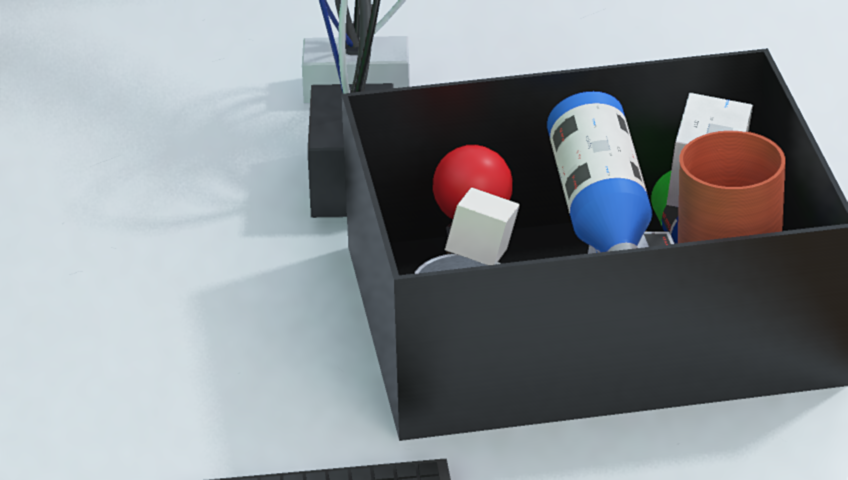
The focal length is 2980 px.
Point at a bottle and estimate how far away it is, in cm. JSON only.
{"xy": [599, 171], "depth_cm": 259.5}
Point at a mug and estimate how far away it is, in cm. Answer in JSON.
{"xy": [730, 186], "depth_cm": 262.5}
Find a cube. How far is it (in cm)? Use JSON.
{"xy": [482, 227], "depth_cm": 257.1}
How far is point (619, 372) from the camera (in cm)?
256.4
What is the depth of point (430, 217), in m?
2.800
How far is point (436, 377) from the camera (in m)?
2.533
